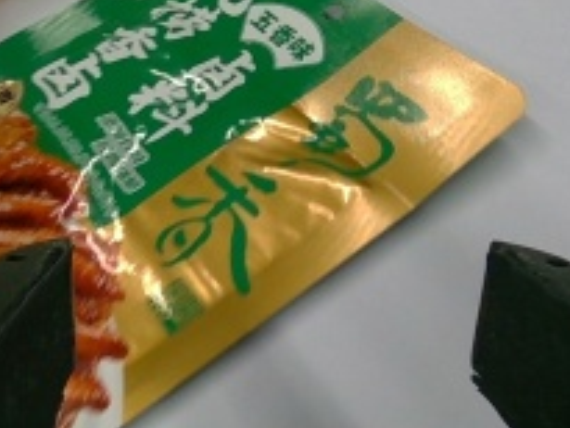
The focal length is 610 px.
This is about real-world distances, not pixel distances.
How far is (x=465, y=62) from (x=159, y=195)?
113mm

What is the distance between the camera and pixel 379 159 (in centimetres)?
19.9

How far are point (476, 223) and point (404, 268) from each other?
27 mm

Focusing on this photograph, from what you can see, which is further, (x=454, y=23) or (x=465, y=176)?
(x=454, y=23)

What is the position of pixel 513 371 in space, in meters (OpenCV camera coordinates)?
(0.033, 0.023, 0.093)

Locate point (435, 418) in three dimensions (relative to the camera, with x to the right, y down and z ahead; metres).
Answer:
(0.038, 0.053, 0.160)

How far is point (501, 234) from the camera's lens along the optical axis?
0.19m

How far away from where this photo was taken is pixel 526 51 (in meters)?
0.23

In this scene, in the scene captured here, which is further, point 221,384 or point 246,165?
point 246,165

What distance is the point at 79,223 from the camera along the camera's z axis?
0.19 m

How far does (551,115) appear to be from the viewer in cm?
21.0

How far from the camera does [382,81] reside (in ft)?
0.70

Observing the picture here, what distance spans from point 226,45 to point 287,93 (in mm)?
34

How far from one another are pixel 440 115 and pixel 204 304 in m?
0.10

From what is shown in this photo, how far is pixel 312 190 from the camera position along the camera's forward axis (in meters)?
0.19

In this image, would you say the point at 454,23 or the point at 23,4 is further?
the point at 23,4

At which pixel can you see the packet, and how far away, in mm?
[226, 107], 215 mm

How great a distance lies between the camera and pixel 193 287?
180 mm
